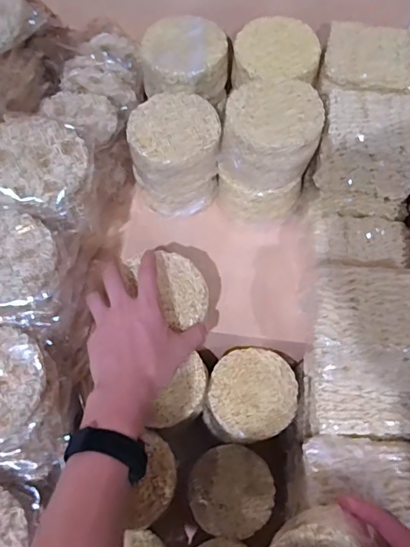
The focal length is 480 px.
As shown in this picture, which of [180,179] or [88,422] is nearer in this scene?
[88,422]

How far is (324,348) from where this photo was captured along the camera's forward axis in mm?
488

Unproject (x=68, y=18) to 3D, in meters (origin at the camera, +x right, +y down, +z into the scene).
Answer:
(-0.198, -0.371, 0.698)

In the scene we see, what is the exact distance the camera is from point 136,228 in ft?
2.298

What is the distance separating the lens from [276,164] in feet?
1.902

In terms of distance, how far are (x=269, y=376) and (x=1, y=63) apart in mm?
526

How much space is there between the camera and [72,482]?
377 mm

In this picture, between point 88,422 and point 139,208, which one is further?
point 139,208

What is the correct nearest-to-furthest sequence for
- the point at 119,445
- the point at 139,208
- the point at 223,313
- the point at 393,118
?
1. the point at 119,445
2. the point at 393,118
3. the point at 223,313
4. the point at 139,208

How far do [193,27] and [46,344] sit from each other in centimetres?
45.2

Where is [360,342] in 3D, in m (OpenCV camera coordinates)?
(0.156, 0.069, 0.480)

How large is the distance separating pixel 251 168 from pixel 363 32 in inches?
9.64

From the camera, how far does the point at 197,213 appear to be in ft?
2.345

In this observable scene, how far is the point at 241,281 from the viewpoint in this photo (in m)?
0.668

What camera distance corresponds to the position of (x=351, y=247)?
22.93 inches

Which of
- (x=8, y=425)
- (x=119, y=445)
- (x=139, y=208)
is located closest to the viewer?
(x=119, y=445)

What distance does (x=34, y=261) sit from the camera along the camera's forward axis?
0.502 meters

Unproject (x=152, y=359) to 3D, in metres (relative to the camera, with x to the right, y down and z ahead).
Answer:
(-0.050, 0.082, 0.464)

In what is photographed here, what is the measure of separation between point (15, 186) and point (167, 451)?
0.364 metres

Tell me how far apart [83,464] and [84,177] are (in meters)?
0.320

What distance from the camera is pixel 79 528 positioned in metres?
0.348

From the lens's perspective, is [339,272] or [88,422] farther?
[339,272]

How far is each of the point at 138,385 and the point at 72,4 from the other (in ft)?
1.827
